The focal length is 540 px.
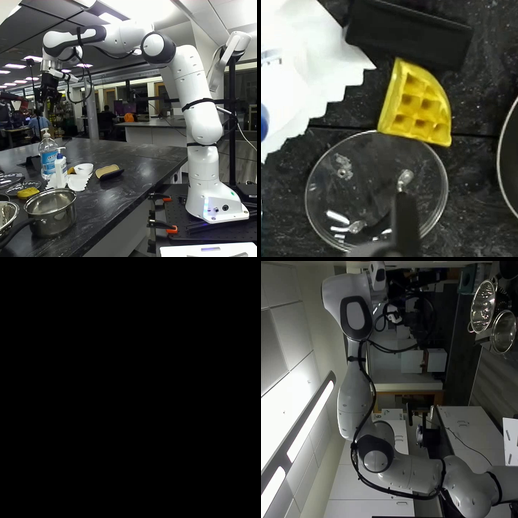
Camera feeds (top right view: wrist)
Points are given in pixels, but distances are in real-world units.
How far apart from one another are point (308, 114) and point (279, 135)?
13.1 centimetres

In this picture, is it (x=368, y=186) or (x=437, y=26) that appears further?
(x=368, y=186)

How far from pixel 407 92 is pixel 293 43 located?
125 millimetres

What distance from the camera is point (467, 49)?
557mm

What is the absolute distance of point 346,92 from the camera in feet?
1.903

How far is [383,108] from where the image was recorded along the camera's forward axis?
0.576 m

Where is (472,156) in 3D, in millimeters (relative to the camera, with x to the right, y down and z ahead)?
(99, 35, 643)

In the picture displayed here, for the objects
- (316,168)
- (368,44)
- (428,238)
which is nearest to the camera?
(368,44)

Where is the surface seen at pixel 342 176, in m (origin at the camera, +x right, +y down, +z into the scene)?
(-0.054, 0.057, 0.620)

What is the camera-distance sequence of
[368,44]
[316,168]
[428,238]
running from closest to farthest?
[368,44]
[316,168]
[428,238]

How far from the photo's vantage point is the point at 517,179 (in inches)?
25.26

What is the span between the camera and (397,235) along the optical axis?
0.138m

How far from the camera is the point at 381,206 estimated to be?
0.646m

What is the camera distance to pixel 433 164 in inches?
24.97

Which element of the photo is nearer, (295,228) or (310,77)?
(310,77)

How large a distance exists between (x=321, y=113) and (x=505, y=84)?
0.687 ft

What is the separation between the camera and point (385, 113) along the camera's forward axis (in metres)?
0.574

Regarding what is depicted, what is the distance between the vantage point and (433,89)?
56.1cm

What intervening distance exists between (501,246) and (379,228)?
178 millimetres

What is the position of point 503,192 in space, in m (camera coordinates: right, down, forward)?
(0.131, 0.075, 0.615)

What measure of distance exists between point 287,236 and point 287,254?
2.6 cm

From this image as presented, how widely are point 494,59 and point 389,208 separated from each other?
21.4 centimetres

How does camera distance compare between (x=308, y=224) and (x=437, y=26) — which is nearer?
(x=437, y=26)
